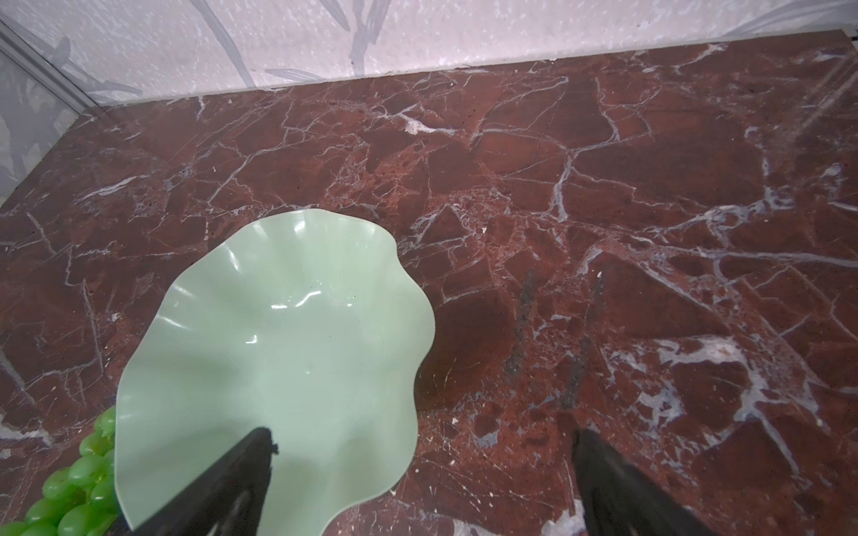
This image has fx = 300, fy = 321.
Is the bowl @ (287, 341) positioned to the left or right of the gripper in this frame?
The bowl @ (287, 341)? left.
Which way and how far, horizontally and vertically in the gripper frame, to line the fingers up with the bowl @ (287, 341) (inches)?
Move the gripper 4.5 in left and 3.4 in down.
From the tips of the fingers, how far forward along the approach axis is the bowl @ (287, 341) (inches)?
Close to 6.1 in.
